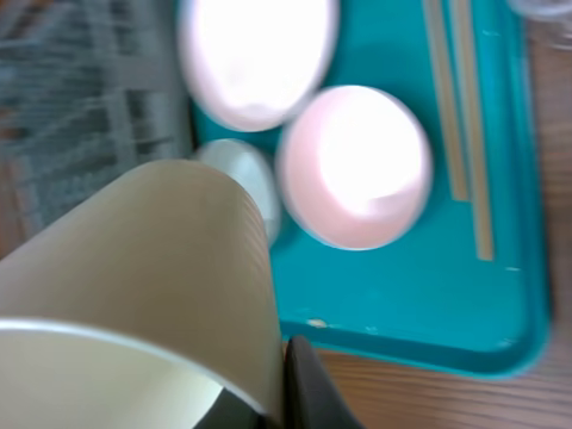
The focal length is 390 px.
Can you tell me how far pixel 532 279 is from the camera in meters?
0.255

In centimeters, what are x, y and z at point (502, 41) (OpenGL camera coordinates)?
(13.7, 11.0, -24.4)

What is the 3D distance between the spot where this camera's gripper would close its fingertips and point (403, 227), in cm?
19.3

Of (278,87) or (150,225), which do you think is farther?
(278,87)

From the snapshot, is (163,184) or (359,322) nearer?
(163,184)

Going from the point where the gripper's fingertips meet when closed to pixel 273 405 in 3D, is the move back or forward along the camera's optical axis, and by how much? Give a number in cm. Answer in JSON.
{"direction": "back", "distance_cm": 3.1}

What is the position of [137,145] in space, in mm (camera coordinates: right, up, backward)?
(-149, 69, -385)

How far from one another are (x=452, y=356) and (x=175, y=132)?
335 mm

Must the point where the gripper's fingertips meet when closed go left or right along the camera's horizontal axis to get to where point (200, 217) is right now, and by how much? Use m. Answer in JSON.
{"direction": "left", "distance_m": 0.020}

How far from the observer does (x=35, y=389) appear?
0.292 feet

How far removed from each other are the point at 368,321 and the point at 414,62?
0.220m

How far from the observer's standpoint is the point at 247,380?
2.68 inches

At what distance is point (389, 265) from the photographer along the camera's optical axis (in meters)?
0.327

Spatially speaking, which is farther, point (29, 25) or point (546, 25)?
point (29, 25)

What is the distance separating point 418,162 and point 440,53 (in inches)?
3.01

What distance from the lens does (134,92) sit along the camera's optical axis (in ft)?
1.257

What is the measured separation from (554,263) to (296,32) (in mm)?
266

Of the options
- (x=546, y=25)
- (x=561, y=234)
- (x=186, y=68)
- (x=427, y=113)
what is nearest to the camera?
(x=546, y=25)

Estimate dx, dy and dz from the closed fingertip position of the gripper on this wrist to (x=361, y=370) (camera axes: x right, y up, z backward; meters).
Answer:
(0.075, -0.115, -0.278)

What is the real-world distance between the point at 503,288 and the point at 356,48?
0.693 feet

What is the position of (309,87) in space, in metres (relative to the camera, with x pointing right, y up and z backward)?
(0.020, 0.108, -0.328)

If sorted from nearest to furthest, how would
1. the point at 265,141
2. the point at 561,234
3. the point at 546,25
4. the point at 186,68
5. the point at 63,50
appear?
the point at 546,25 < the point at 561,234 < the point at 265,141 < the point at 186,68 < the point at 63,50

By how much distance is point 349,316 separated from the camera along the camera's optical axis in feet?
1.192

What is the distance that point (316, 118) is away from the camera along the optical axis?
12.02 inches

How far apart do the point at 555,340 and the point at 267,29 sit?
337 mm

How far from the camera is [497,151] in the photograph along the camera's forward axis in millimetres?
259

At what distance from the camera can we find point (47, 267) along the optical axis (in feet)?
0.207
